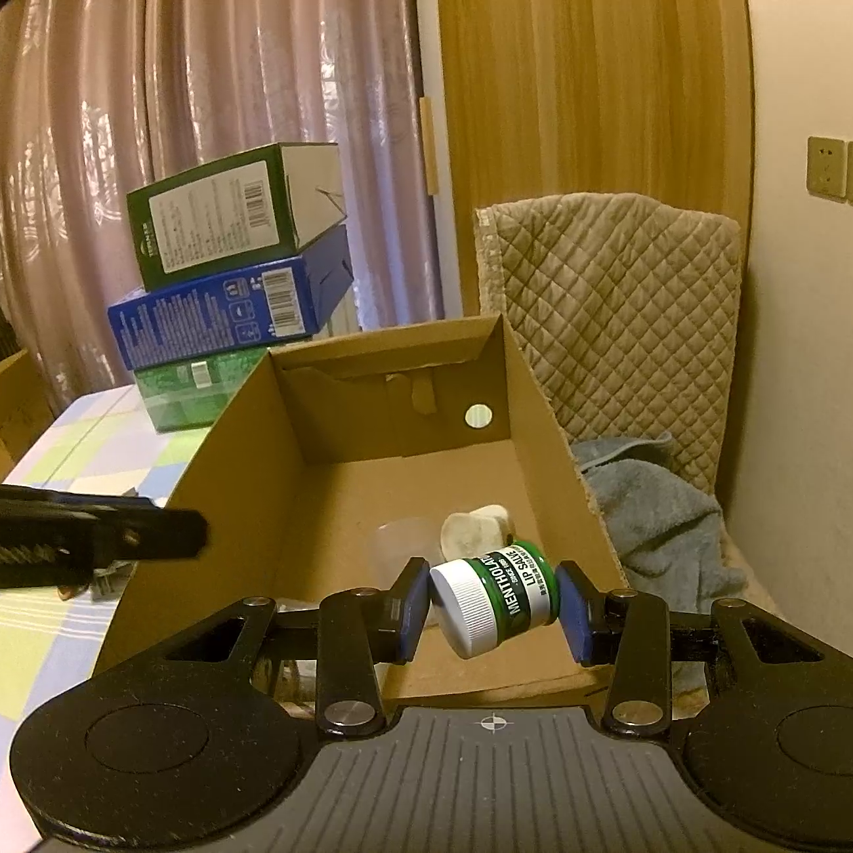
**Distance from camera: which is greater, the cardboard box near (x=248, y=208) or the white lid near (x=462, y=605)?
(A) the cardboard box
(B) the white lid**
A

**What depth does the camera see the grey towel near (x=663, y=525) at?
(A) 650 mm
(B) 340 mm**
A

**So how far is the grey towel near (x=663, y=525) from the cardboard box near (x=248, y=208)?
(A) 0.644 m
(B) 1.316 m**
A

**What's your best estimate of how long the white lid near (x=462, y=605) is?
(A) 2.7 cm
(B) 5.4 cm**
A

